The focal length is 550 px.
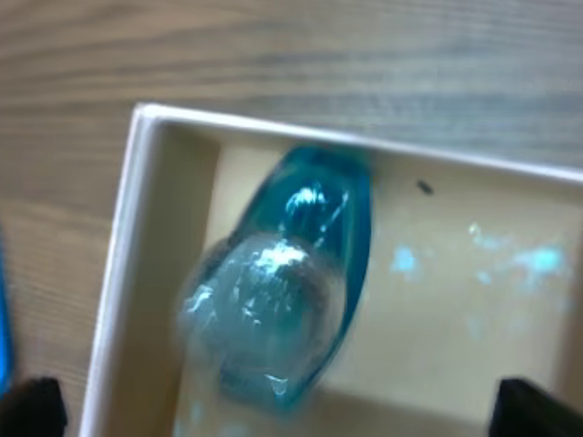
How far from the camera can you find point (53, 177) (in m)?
0.300

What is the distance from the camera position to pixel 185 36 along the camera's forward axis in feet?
0.949

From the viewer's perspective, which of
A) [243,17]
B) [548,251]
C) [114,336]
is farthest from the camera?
[243,17]

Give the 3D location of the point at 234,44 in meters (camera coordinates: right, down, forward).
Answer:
(-0.030, -0.091, 0.286)

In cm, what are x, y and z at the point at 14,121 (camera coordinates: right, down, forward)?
(-15.7, -5.5, 30.3)

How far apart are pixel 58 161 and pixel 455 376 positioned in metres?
0.237

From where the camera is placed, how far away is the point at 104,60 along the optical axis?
0.969 feet

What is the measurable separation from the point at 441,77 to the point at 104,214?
0.190 meters

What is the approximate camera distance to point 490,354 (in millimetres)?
269

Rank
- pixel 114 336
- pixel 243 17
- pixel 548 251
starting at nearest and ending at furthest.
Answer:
1. pixel 114 336
2. pixel 548 251
3. pixel 243 17

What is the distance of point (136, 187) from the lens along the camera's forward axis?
18.9cm

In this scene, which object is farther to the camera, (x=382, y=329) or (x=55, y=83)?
(x=55, y=83)

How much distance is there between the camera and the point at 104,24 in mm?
295

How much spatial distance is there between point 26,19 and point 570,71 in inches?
11.35

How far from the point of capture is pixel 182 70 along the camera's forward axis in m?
0.290

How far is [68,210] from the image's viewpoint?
0.299 m

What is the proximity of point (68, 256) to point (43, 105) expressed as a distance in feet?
0.281

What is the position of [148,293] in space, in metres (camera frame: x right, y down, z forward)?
(-0.057, 0.030, 0.217)

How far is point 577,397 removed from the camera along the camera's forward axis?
24.1 centimetres

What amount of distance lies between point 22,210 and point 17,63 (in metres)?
0.084

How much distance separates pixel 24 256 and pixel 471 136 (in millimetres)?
248

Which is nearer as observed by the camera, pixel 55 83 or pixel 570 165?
pixel 570 165
